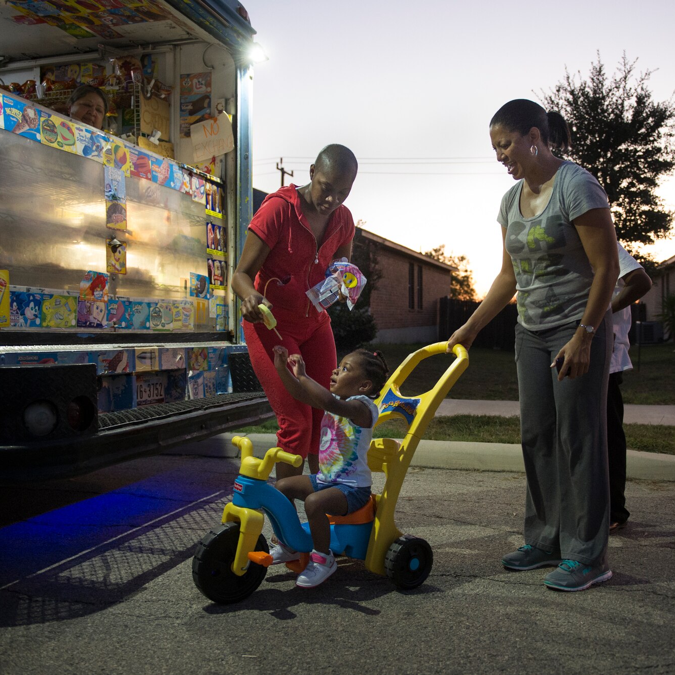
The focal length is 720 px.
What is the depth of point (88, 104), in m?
4.96
